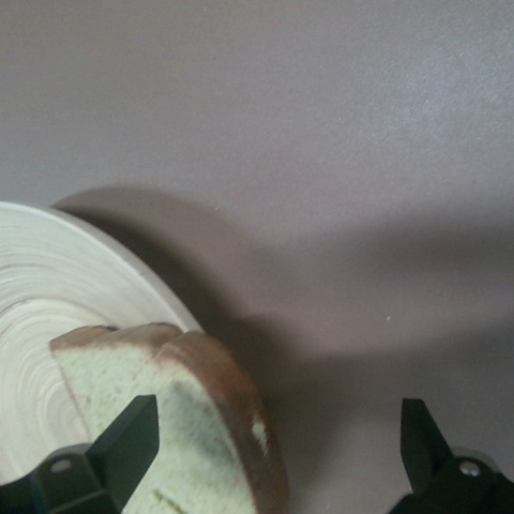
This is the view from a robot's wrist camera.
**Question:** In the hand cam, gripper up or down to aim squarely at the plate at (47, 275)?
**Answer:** Up.

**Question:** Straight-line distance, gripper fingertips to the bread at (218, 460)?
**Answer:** 0.034 m.

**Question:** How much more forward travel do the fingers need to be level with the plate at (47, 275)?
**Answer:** 0.076 m.

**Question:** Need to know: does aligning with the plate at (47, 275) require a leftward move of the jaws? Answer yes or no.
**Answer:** Yes.

